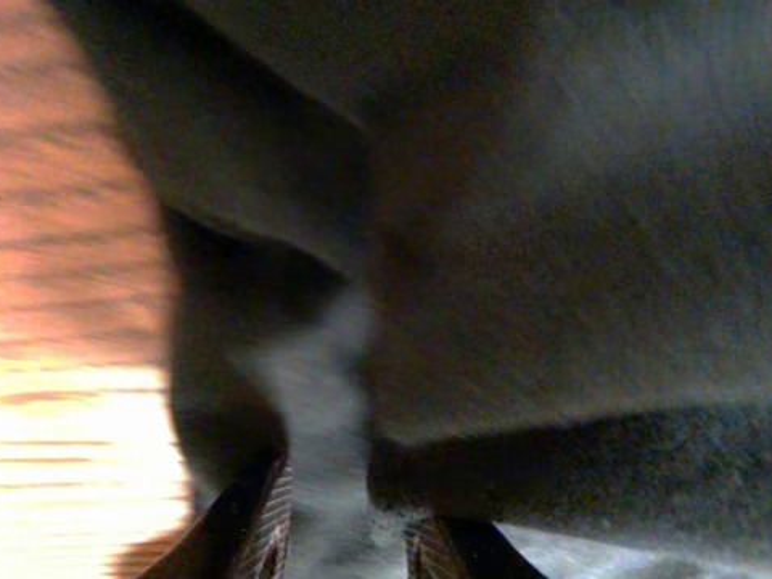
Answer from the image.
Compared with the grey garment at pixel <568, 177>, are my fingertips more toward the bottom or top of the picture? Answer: bottom
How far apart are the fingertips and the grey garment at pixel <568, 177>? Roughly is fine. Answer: 0.06 meters
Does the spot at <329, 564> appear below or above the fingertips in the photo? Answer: below
